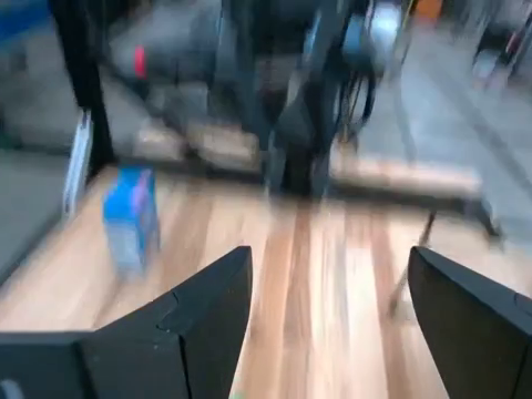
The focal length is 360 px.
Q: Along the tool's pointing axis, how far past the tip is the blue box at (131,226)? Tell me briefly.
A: The approach depth from the fingertips to the blue box at (131,226) is about 31.7 cm.
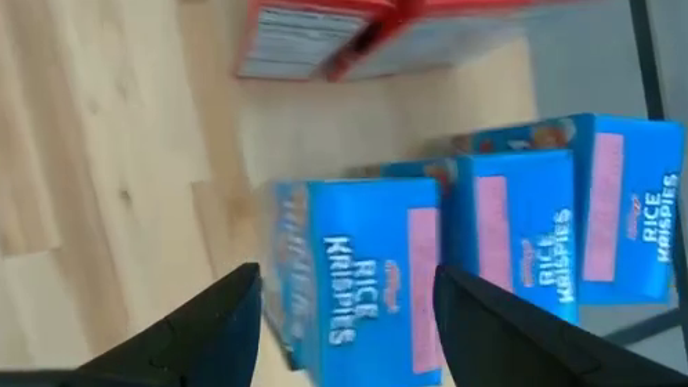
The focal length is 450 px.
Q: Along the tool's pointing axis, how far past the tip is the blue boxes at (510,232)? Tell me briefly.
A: The approach depth from the fingertips to the blue boxes at (510,232) is about 3.9 cm.
